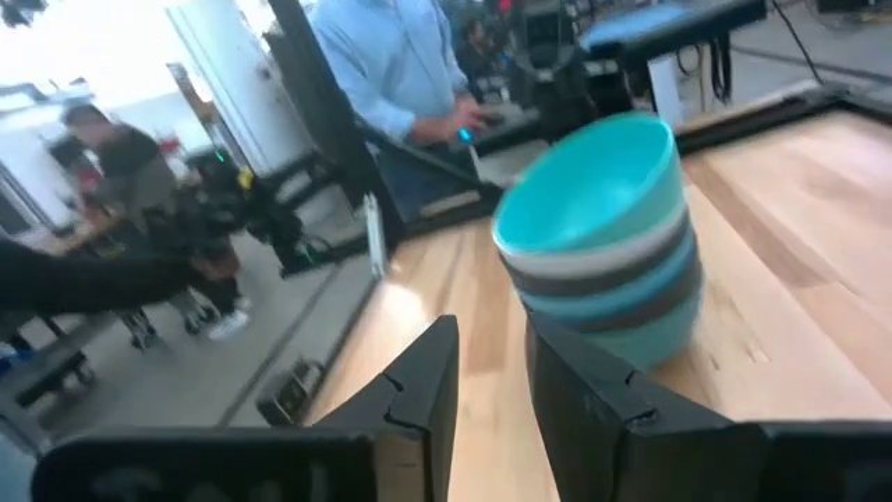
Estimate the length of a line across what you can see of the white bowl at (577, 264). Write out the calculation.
True span ≈ 11.2 cm
Edge pixels: (518, 270), (678, 227)
Apparent span = √((678 - 518)² + (270 - 227)²) = 166 px
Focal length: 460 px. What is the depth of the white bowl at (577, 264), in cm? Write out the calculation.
Distance from the camera = focal length × true span / apparent span = 460 × 11.2 / 166 = 31.0 cm
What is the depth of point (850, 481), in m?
0.036
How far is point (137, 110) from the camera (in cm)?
351.2
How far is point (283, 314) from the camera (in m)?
2.818
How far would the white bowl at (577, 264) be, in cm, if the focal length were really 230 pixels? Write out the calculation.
Distance from the camera = focal length × true span / apparent span = 230 × 11.2 / 166 = 15.5 cm
